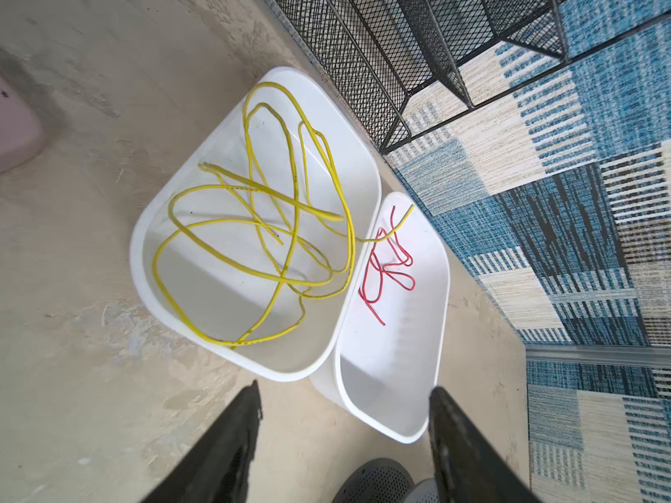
<question>Depth to the white tub near [137, 265], please.</question>
<answer>15.6 cm</answer>
<question>which is nearer, point [398, 151] or point [48, 306]</question>
<answer>point [48, 306]</answer>
<question>which one is more distant point [630, 168] or point [643, 339]</question>
<answer>point [643, 339]</answer>
<question>Can you see whether point [503, 448] or point [606, 99] is farther from the camera?</question>
<answer>point [503, 448]</answer>
<question>How far off is point [602, 148] from whoever took this picture?</question>
<answer>37.0 cm</answer>
